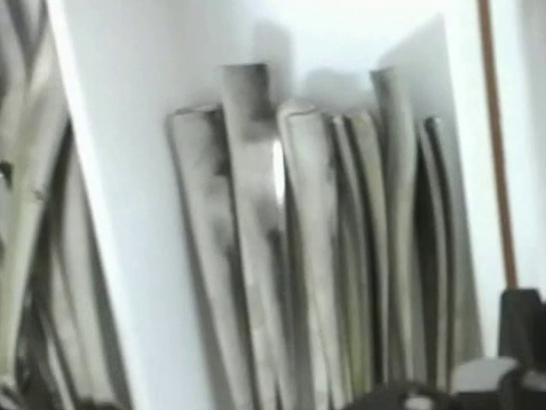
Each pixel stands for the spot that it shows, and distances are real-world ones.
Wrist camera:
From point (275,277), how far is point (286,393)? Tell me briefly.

3.9 cm or so.

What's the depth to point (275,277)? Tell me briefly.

I'd estimate 28.2 cm.

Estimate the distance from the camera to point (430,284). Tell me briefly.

26.0 cm, roughly.

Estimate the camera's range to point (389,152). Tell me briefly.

About 26.1 cm from the camera.

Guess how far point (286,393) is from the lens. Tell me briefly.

Point (286,393) sits about 28.0 cm away.

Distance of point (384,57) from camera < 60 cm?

yep

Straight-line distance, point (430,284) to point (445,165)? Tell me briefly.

Estimated: 3.9 cm.

